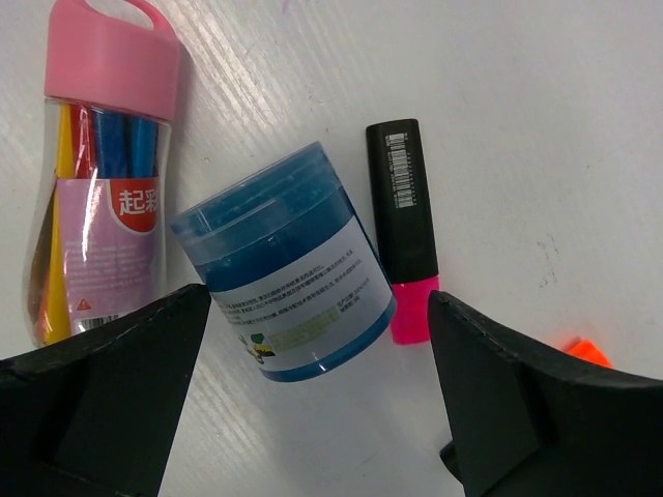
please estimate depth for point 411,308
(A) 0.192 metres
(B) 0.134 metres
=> A
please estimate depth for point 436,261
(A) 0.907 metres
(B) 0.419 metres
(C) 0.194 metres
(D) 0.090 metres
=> C
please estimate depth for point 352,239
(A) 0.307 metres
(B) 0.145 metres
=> B
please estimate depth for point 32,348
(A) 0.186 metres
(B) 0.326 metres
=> A
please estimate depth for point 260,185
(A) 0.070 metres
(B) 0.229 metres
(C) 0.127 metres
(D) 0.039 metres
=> C
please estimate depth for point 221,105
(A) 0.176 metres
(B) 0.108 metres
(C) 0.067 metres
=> A
